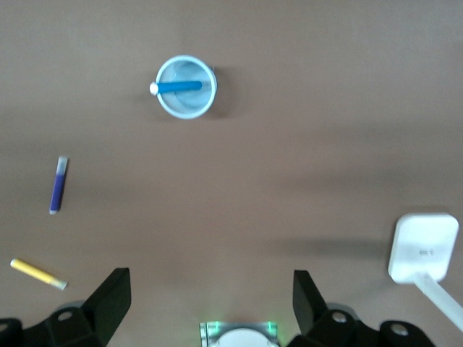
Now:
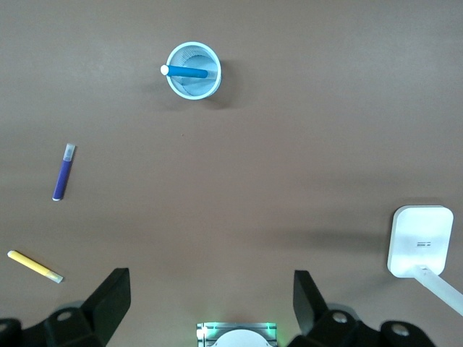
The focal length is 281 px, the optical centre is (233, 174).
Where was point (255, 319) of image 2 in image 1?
[256, 319]
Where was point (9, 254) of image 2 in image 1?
[12, 262]
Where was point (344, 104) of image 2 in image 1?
[349, 112]
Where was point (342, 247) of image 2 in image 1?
[343, 254]
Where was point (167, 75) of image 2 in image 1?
[157, 93]
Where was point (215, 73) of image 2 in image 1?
[209, 83]
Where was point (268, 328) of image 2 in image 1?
[269, 327]
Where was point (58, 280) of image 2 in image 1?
[62, 287]
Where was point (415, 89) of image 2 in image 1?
[426, 95]
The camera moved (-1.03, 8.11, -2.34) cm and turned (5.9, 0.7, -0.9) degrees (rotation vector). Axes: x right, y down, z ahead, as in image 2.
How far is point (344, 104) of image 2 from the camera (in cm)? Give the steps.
Match in image 1: (349, 112)
Lens distortion: small
Without the rotation = (349, 112) rotated by (-5.9, -0.7, 0.9) degrees = (344, 144)
Parallax in y = 144 - 104 = 40 px
Pixels from centre = 144 - 174 = -30 px
Depth = (focal length · move down - pixels from centre · move ahead) / parallax = (281 · 8.11 - (-30) · (-2.34)) / 40 = (2278.91 - 70.2) / 40 = 2208.71 / 40 = 55.2 cm
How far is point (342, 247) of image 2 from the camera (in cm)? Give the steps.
Match in image 1: (343, 254)
Lens distortion: small
Without the rotation = (343, 254) rotated by (-5.9, -0.7, 0.9) degrees = (341, 288)
Parallax in y = 288 - 247 = 41 px
Pixels from centre = 288 - 174 = 114 px
Depth = (focal length · move down - pixels from centre · move ahead) / parallax = (281 · 8.11 - 114 · (-2.34)) / 41 = (2278.91 - (-266.76)) / 41 = 2545.67 / 41 = 62.1 cm
